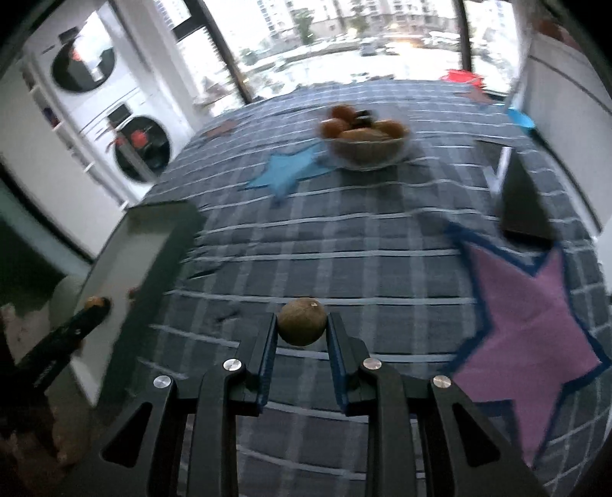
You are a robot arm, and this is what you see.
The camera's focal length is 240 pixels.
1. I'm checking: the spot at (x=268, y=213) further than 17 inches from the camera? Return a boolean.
false
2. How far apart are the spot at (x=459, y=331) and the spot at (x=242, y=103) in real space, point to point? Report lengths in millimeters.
roughly 2038 millimeters
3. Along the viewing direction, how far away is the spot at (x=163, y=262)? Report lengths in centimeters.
roughly 24 centimeters
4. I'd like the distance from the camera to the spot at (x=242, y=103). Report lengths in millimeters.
roughly 1555 millimeters
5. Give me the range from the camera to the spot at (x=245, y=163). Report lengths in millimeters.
roughly 344 millimeters
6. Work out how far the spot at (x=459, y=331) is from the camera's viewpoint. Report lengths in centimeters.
roughly 13 centimeters
